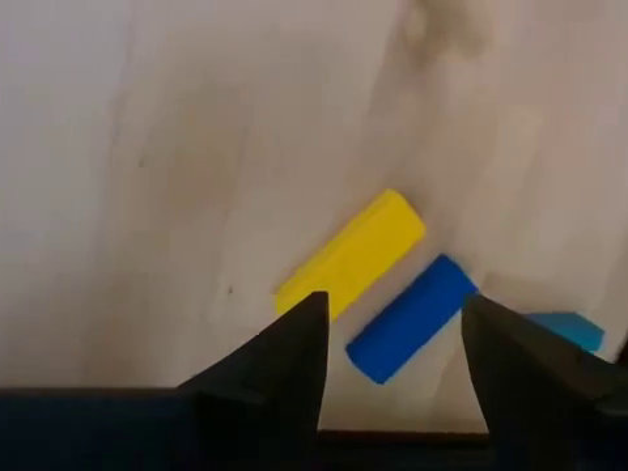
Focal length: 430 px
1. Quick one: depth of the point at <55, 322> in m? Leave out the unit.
0.187
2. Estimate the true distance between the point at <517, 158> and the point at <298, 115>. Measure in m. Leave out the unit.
0.119
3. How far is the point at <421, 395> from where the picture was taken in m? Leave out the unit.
0.255
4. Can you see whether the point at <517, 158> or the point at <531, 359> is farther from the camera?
point at <517, 158>
